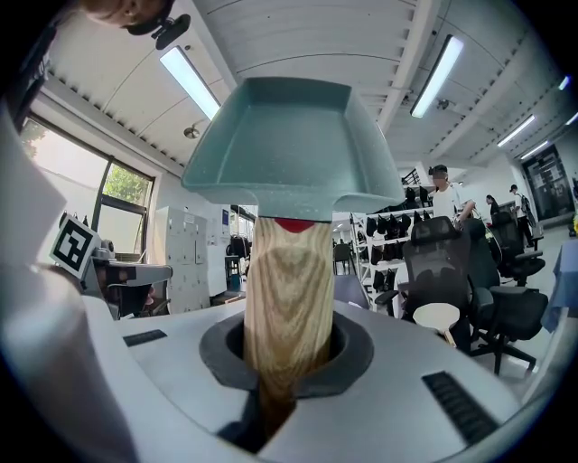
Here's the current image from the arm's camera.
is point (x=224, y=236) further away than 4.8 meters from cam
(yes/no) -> No
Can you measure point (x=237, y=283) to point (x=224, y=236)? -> 142 centimeters
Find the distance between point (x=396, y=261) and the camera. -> 170 centimeters
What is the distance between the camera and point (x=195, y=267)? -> 216 centimeters
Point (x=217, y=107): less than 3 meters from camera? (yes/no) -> Yes
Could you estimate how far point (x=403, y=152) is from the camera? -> 235 centimeters
